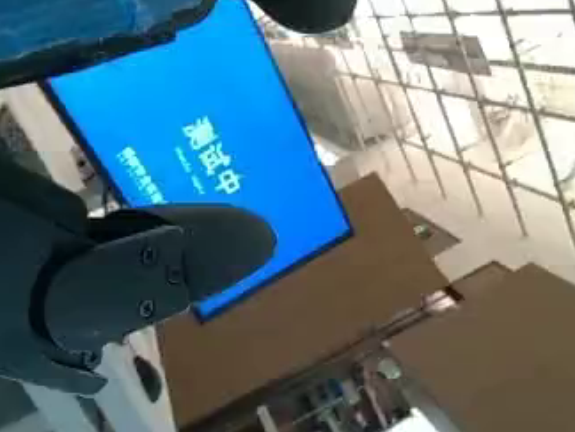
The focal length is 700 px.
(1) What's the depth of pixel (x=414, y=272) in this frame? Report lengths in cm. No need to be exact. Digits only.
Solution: 367
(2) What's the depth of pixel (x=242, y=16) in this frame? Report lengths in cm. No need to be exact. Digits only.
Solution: 108
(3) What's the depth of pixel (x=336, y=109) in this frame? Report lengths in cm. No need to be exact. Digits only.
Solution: 557
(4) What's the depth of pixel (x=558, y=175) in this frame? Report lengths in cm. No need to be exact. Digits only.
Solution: 426
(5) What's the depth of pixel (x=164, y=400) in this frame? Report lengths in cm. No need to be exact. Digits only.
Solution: 135
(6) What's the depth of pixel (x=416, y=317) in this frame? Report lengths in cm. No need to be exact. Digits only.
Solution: 367
